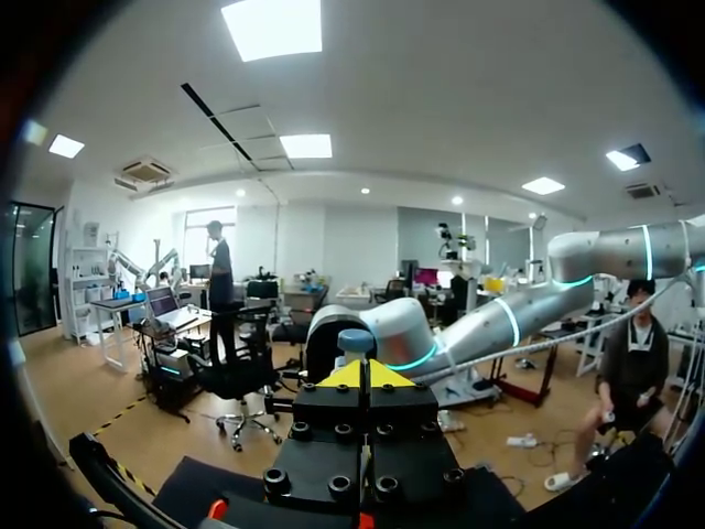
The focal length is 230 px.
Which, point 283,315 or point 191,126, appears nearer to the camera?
point 191,126

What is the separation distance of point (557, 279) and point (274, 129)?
2689mm

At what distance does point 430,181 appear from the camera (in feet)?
11.26

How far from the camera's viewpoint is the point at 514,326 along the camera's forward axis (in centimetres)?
34.0

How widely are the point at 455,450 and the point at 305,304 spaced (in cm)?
270.0

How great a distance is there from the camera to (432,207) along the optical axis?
16.188ft

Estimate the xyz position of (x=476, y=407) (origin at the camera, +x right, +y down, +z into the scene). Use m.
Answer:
(0.988, 1.153, 1.645)

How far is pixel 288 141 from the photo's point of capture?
229.0 centimetres

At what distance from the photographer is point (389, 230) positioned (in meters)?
5.06

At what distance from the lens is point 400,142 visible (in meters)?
2.45

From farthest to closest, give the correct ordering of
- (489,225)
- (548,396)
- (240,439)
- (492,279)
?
(489,225), (492,279), (548,396), (240,439)

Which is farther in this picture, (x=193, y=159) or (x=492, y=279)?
(x=492, y=279)

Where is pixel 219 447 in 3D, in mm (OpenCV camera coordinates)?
(-940, 1126, 994)

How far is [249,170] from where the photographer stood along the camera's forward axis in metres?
3.07

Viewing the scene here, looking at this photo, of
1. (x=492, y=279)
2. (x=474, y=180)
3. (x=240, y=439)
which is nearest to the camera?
(x=240, y=439)

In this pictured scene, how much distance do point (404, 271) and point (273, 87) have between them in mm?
4323

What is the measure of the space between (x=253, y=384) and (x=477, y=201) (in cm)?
461.7

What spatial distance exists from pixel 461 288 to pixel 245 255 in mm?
4515

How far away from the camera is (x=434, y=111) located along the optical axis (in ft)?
5.74

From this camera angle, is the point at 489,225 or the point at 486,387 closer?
the point at 486,387

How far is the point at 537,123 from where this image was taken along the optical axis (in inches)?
57.82

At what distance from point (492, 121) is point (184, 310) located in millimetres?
3400

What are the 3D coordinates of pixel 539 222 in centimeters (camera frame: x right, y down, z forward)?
(328.8, -100.7, 340.1)
